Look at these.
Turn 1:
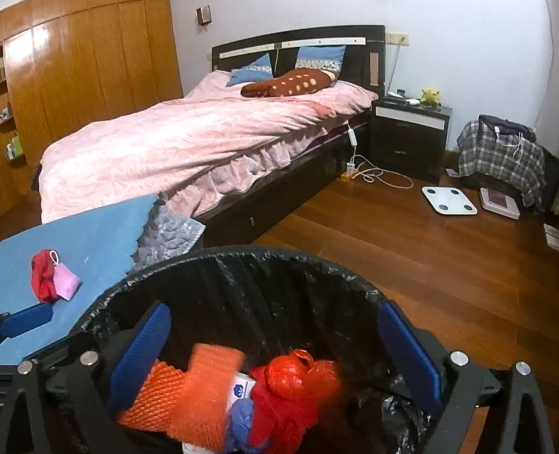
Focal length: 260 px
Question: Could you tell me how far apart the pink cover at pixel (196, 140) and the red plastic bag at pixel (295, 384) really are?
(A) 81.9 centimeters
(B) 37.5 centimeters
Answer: A

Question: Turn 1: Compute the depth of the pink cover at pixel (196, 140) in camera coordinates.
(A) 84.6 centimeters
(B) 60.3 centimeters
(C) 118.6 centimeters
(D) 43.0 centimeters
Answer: A

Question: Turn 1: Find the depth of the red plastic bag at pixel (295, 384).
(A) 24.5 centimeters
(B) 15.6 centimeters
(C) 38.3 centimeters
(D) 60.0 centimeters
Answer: A

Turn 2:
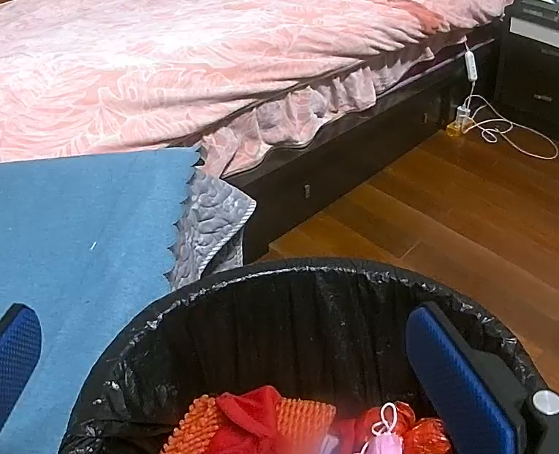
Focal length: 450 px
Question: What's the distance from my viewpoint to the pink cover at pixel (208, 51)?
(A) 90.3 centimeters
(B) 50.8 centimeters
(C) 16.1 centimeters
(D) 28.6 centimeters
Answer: A

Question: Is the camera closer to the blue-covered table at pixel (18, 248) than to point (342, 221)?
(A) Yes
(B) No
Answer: A

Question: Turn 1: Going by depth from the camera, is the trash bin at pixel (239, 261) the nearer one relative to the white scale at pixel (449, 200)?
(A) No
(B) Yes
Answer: B

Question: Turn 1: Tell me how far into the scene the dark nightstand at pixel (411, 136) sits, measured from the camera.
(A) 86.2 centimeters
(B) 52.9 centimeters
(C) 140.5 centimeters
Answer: C

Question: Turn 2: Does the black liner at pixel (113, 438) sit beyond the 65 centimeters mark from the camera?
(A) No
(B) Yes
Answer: A

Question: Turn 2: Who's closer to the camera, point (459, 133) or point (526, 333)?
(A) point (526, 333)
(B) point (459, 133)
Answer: A

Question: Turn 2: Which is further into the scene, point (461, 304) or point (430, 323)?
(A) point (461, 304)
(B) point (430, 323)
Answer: A

